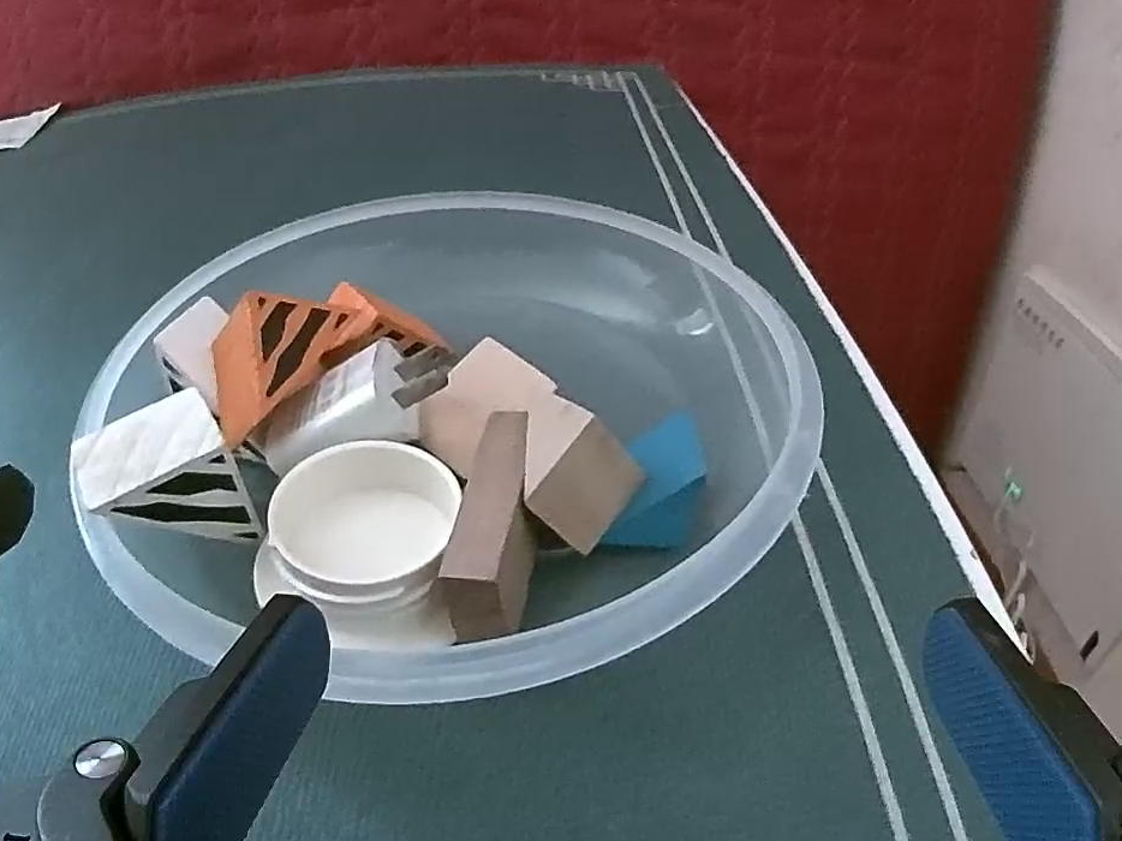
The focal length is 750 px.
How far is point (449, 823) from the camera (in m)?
0.135
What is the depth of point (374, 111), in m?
0.514
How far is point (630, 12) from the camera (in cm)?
64.2
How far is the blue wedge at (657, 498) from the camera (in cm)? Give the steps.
Real size ≈ 3.9 cm
Edge pixels: (643, 548), (683, 411)
Size in the image = √((683 - 643)² + (548 - 411)²) = 143 px
Distance from the camera = focal length × real size / size in the image = 750 × 3.9 / 143 = 20.5 cm
